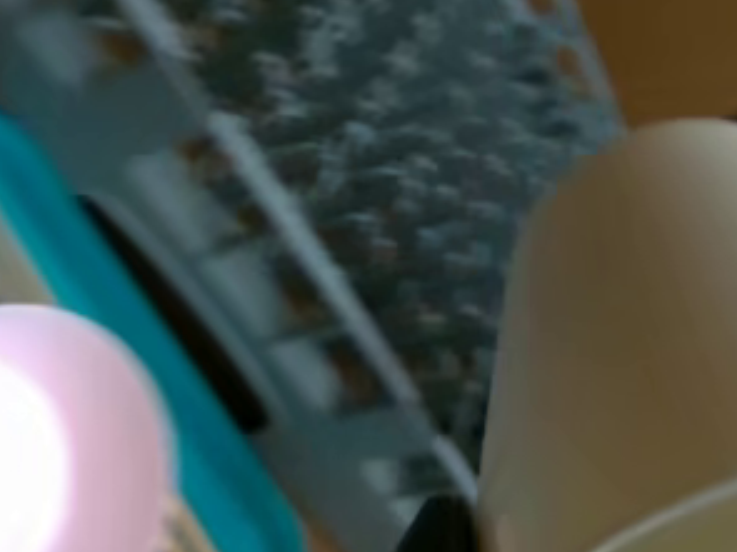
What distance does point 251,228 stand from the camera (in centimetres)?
35.3

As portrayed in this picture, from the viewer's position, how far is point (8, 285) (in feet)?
1.127

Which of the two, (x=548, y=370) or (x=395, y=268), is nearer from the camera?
(x=548, y=370)

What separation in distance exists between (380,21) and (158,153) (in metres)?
0.288

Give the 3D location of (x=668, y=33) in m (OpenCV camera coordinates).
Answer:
(0.318, -0.258, 0.819)

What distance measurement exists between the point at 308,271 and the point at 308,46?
0.709 ft

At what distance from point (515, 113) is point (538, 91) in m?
0.052

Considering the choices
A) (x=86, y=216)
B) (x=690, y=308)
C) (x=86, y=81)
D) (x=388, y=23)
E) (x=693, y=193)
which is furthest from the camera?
(x=388, y=23)

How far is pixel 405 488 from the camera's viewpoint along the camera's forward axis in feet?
1.417

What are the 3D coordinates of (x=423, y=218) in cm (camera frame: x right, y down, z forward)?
(3.9, -3.9, 55.0)

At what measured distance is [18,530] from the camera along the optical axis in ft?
1.055

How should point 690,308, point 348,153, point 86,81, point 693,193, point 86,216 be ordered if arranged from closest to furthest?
1. point 690,308
2. point 693,193
3. point 86,81
4. point 86,216
5. point 348,153

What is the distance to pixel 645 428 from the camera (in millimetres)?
68

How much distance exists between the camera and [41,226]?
1.171ft

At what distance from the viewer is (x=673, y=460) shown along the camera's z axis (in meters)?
0.063

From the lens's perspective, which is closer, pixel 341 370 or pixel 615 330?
pixel 615 330

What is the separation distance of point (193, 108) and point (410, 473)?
216mm

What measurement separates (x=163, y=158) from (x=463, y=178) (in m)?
0.295

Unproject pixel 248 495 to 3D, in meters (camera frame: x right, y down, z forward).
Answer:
(-0.058, 0.109, 0.420)

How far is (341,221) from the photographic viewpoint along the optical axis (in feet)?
1.647

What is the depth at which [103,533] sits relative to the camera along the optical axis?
329 millimetres

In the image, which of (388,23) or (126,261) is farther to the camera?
(388,23)

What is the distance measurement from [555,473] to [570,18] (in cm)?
73.9
